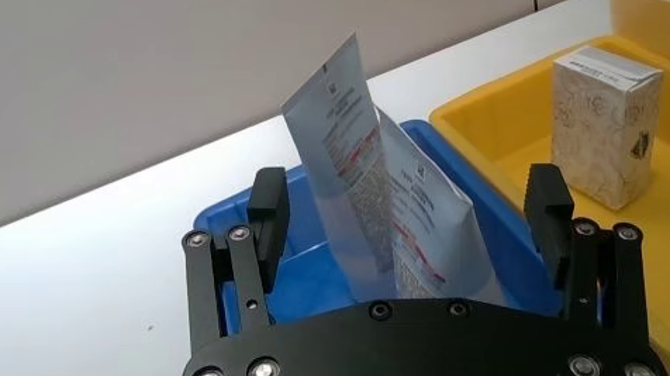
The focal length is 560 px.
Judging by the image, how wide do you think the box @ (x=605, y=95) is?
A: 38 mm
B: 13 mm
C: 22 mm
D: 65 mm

D: 65 mm

